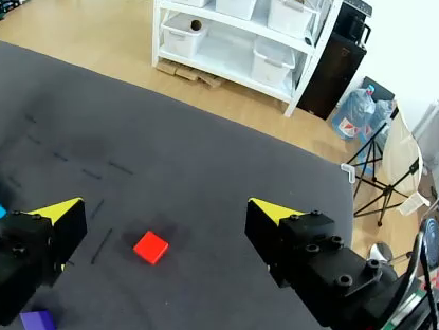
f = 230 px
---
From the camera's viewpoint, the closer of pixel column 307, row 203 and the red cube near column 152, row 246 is the red cube near column 152, row 246.
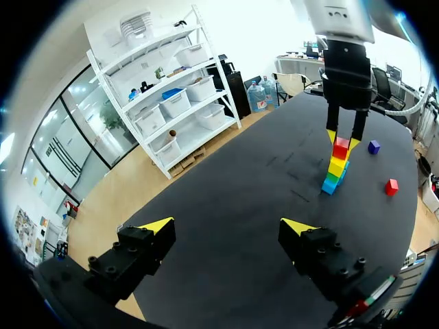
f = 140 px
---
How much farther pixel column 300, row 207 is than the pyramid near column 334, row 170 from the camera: 49mm.
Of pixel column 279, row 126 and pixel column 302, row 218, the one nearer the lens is pixel column 302, row 218.
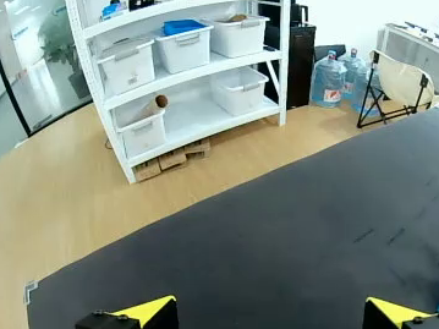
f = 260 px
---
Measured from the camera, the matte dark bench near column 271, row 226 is 355mm away.
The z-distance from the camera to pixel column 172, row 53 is 1251mm.
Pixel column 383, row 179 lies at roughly 394mm from the camera.
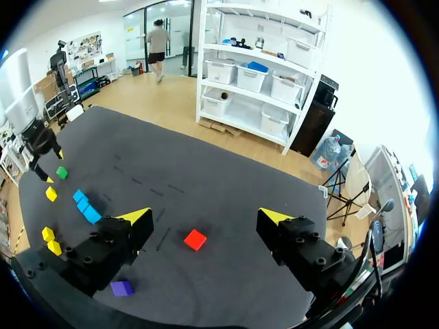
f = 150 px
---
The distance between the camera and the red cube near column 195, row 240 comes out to 229mm.
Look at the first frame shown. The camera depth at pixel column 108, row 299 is 217mm.
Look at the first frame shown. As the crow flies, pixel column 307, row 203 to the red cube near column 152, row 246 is 256mm.
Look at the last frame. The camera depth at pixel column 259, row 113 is 1764mm.
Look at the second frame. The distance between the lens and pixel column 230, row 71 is 1689mm.
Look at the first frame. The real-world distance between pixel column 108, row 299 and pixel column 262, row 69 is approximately 1517mm.
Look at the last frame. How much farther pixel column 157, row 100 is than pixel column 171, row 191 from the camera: 1796mm.
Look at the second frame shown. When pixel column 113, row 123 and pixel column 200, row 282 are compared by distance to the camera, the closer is pixel column 200, row 282.
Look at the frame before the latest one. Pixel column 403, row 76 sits 1213mm from the camera.
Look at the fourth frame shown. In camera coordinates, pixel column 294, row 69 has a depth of 1197mm.
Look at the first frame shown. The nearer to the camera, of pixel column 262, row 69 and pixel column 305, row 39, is pixel column 305, row 39.
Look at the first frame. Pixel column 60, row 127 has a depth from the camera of 320mm.
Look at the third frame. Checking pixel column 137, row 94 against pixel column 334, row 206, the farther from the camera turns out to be pixel column 137, row 94.
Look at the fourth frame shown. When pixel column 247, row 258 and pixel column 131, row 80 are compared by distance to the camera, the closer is pixel column 247, row 258.
